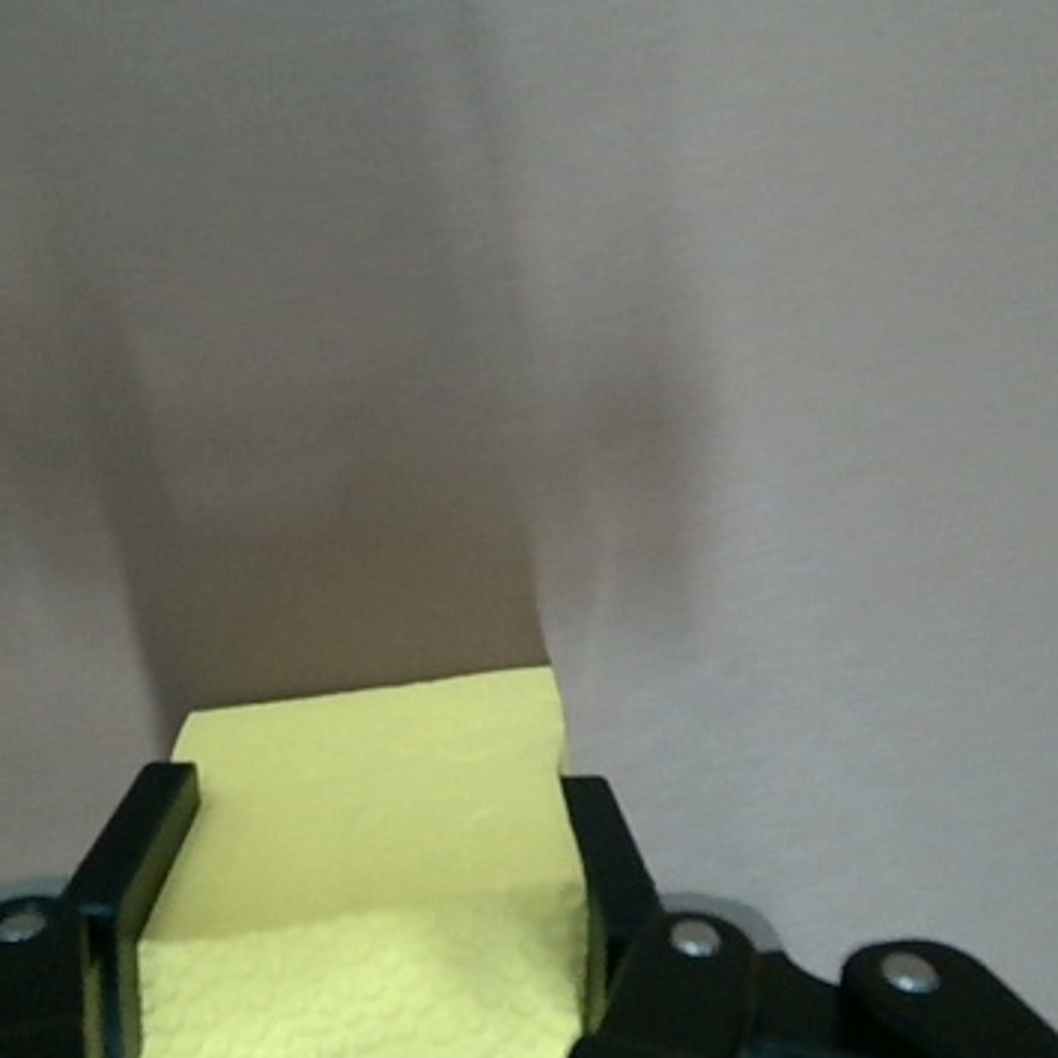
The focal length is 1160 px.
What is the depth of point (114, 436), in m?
0.183
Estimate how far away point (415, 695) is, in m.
0.180
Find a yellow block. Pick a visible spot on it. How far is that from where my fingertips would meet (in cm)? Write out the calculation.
Where the fingertips would meet: at (378, 866), depth: about 16.4 cm
Yellow block: at (368, 925), depth: about 12.2 cm
Ahead = object depth - fingertip depth = 12.2 - 16.4 = -4.2 cm
Right of the fingertips: about 0.2 cm
Down from the fingertips: about -1.0 cm
Distance = sqrt(ahead^2 + right^2 + down^2) = sqrt((-4.2)^2 + 0.2^2 + (-1.0)^2) = 4.3 cm
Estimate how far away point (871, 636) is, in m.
0.184
